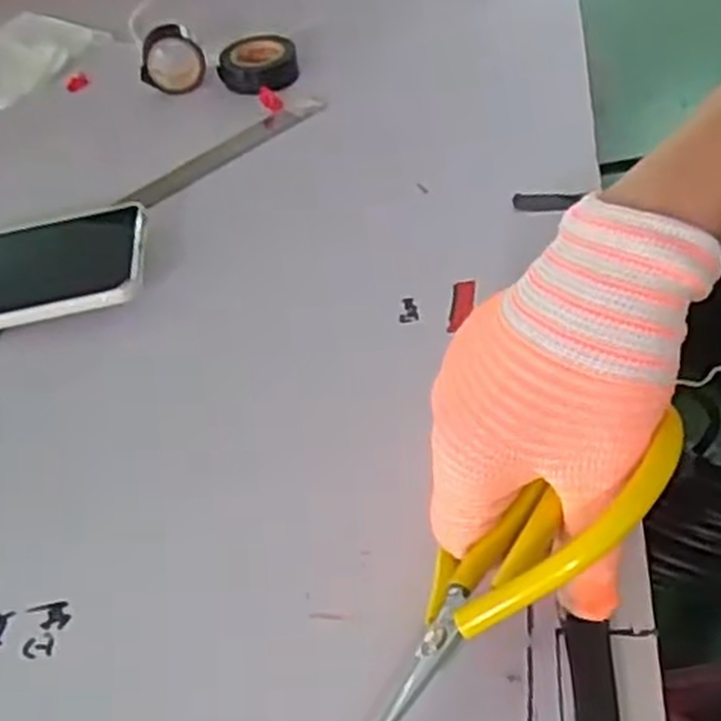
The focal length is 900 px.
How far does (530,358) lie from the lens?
28.0 centimetres

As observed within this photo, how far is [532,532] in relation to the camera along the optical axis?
298 mm

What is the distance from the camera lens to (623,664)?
0.310 m

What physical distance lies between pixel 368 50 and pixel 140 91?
8.50 inches

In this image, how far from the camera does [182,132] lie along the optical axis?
2.115 feet

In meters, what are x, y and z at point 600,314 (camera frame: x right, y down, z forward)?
(0.072, -0.014, 0.270)

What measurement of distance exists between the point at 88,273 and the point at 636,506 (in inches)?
11.93

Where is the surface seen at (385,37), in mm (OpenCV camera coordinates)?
(22, -269, 771)

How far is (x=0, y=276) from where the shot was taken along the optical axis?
47.7 cm

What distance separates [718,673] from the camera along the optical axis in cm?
44.1

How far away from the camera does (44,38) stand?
0.712 meters

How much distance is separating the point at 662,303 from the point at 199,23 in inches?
22.30

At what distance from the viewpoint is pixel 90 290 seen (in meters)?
0.455

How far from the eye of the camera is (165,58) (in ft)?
2.053

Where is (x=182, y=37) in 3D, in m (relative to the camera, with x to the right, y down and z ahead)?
(-0.117, -0.214, 0.618)

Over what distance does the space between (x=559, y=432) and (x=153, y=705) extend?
0.402m
